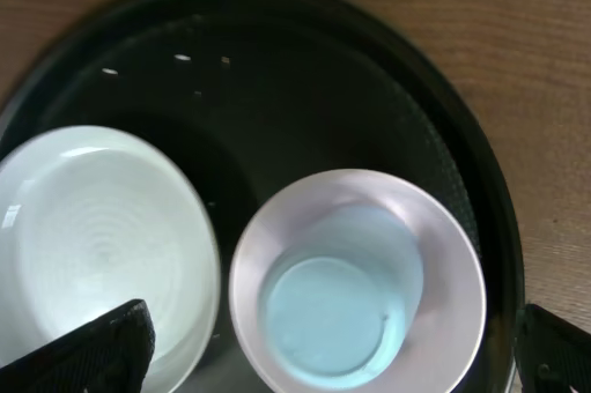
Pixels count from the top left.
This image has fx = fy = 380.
Compute the lateral displacement of the round black tray at (242,69) from the center of the fingertips.
5.5 cm left
Along the approach axis only, how far from the fingertips to the round black tray at (242,69)?
17.4 cm
wrist camera vertical offset from the gripper axis to the round black tray at (242,69)
3.8 cm up
